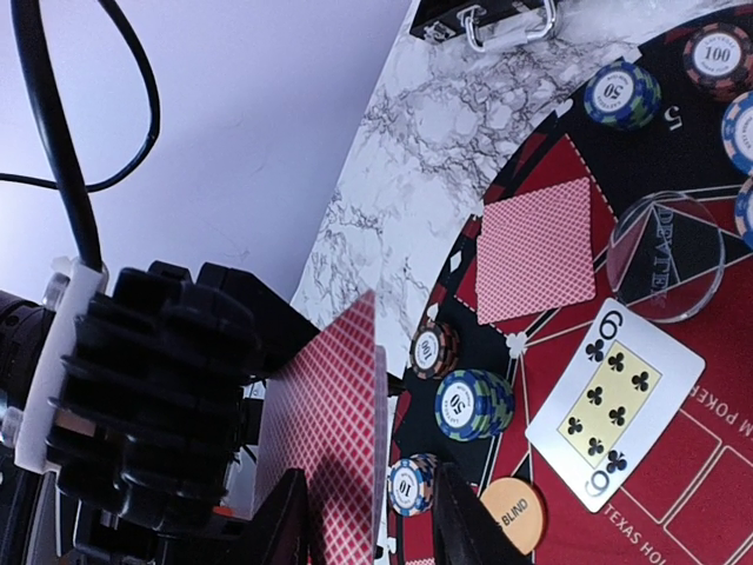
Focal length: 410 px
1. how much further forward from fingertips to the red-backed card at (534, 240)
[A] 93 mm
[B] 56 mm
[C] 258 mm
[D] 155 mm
[D] 155 mm
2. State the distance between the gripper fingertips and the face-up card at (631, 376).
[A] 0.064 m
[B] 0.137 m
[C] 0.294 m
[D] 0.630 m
[B] 0.137 m
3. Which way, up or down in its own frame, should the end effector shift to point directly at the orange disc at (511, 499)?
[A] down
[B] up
[A] down
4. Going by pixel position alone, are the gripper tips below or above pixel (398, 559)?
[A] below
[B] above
[B] above
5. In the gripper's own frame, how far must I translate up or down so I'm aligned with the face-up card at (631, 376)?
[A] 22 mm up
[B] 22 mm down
[B] 22 mm down
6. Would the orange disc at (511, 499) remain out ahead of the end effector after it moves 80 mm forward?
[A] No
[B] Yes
[A] No
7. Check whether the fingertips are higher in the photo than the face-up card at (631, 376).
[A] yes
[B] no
[B] no
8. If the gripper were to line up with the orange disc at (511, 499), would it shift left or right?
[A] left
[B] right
[B] right
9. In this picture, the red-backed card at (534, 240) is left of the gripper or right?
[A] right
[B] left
[A] right
